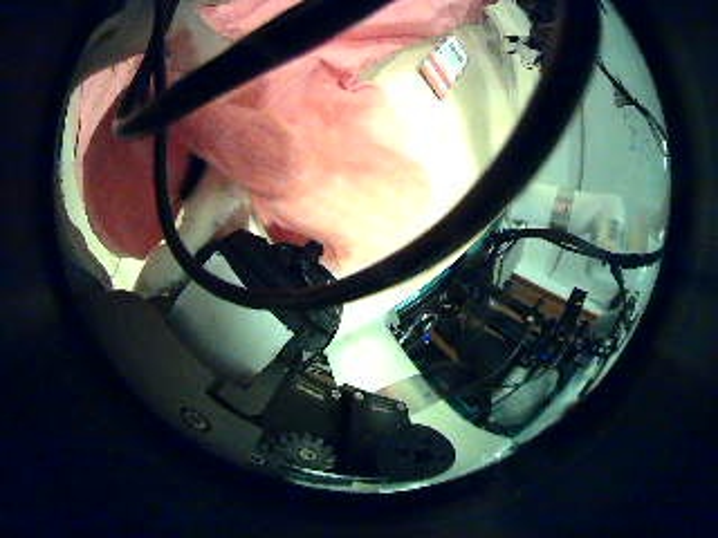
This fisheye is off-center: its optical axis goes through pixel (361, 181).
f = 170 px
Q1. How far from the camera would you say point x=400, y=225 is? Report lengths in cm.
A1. Point x=400, y=225 sits about 14.7 cm away.

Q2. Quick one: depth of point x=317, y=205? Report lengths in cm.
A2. Maybe 11.4 cm.

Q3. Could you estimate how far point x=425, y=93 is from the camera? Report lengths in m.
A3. Approximately 0.133 m.

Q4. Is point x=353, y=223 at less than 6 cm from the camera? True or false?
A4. false

